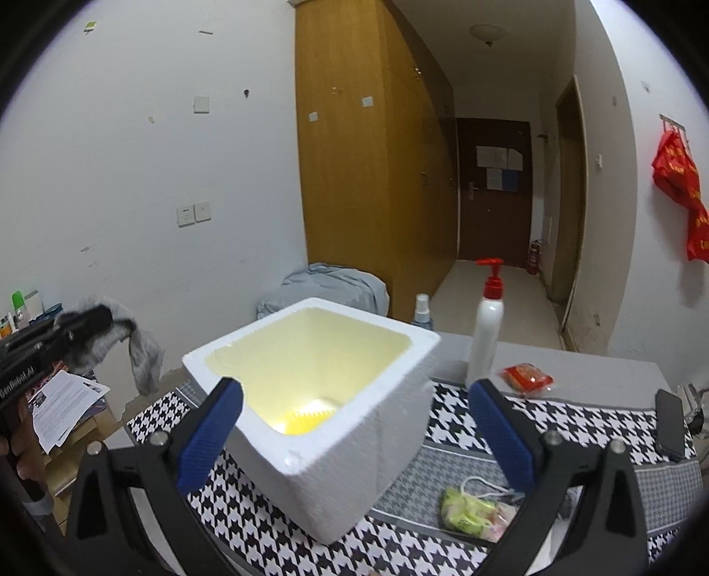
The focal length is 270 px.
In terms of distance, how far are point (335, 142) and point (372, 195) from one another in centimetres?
39.7

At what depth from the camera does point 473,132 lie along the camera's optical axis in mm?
2888

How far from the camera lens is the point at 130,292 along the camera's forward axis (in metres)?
0.796

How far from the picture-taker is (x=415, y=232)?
71.61 inches

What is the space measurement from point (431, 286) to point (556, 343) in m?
1.239

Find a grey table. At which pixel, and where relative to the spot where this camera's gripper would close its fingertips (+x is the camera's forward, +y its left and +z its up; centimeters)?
(576, 359), offset (26.1, -43.0, -7.6)

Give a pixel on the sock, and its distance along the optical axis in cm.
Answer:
(142, 349), 15.5 cm

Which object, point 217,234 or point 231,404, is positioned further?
point 217,234

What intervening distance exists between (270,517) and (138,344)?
21.8 cm

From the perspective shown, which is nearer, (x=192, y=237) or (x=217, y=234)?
(x=192, y=237)

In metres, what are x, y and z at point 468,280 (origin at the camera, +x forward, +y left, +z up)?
(2.926, -1.303, 0.243)

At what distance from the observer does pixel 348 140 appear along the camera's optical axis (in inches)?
51.68

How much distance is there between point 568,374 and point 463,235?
356.1 centimetres

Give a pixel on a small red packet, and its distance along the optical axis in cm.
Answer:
(527, 378), 34.9 cm

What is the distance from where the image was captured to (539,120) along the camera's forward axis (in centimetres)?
232.9

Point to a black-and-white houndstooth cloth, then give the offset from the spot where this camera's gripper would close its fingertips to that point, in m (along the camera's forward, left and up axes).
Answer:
(554, 422), offset (0.154, -0.284, -0.136)

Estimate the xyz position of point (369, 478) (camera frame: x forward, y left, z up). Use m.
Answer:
(0.188, -0.012, -0.144)

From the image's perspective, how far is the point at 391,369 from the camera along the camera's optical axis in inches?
7.74

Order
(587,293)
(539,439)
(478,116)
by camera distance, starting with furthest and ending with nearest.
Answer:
(478,116), (587,293), (539,439)

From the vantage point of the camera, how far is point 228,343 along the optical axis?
0.243 metres

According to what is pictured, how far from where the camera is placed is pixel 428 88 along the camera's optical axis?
69.50 inches
